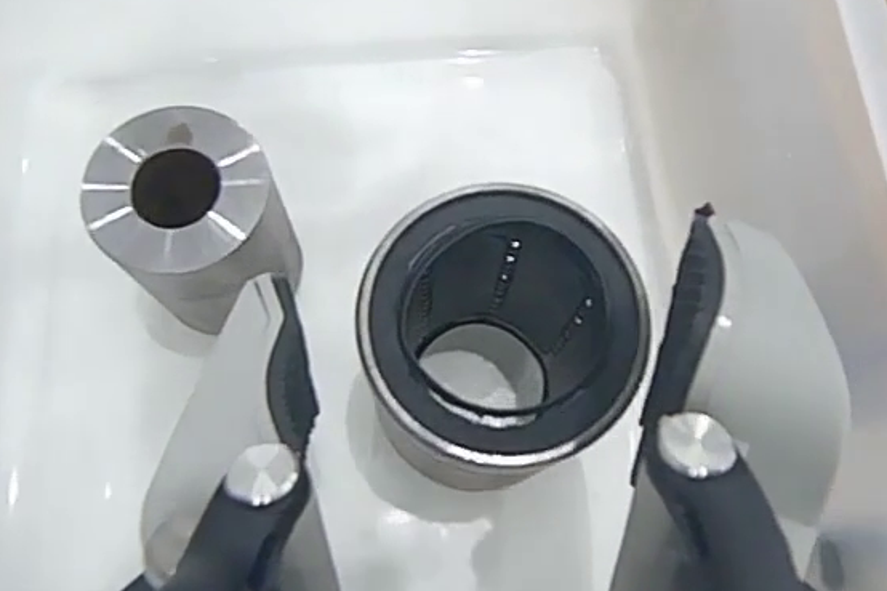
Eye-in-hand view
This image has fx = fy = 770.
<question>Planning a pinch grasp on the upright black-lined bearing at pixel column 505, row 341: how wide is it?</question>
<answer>~5.0 centimetres</answer>
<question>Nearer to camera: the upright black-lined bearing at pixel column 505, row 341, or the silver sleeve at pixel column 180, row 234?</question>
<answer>the silver sleeve</answer>
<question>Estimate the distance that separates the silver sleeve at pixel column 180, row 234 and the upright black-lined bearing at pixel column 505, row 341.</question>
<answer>~7.8 centimetres</answer>
